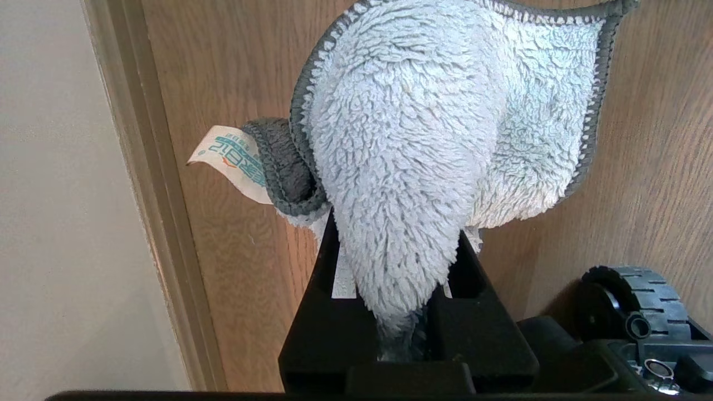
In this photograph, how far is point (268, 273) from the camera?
1.791ft

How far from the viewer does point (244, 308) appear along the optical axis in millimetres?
575

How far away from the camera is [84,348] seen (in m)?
0.355

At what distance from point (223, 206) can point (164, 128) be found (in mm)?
123

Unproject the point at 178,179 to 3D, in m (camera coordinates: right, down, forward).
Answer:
(-0.234, -0.039, 0.479)

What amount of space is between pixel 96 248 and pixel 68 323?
0.235 feet

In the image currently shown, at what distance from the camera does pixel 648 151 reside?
457 millimetres

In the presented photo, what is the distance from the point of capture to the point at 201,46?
1.365ft

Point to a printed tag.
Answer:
(228, 159)

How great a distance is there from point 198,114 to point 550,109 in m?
0.430

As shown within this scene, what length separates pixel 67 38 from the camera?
31.8 centimetres

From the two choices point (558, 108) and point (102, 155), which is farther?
point (102, 155)

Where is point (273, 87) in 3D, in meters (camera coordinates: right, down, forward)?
(-0.098, -0.145, 0.435)

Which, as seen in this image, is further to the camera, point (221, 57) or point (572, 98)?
point (221, 57)

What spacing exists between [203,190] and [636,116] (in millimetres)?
560

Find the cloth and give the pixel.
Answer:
[412,140]

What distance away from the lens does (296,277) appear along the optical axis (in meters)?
0.549

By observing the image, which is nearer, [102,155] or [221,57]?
[102,155]

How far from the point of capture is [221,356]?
2.046 ft
